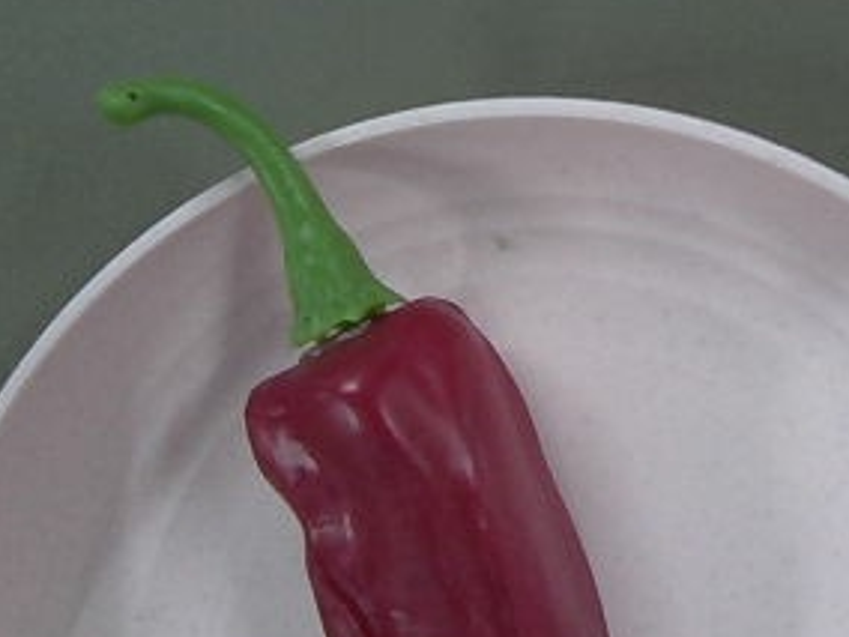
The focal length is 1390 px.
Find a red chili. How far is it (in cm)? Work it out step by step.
Pixel: (461, 614)
Opposite edges: (285, 500), (528, 415)
Apparent size = sqrt((528 - 285)**2 + (500 - 415)**2) = 257 px
True size ~ 4.0 cm
Distance = focal length * true size / apparent size = 1390 * 4.0 / 257 = 21.6 cm
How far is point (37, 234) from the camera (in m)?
0.26
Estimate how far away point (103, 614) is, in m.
0.24
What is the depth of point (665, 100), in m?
0.24
